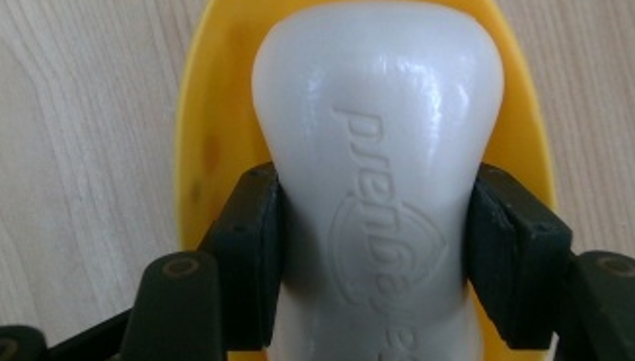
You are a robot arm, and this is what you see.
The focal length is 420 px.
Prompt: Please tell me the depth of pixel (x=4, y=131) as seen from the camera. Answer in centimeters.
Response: Approx. 14.1 cm.

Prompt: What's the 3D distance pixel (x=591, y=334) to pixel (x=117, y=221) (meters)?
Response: Approx. 0.135 m.

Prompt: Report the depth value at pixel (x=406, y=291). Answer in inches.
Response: Approx. 3.2 in.

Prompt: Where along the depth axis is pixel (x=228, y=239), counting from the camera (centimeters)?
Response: Approx. 7.1 cm.

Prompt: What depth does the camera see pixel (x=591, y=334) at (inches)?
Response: Approx. 2.3 in.

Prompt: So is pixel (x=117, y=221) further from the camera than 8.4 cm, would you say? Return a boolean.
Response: True

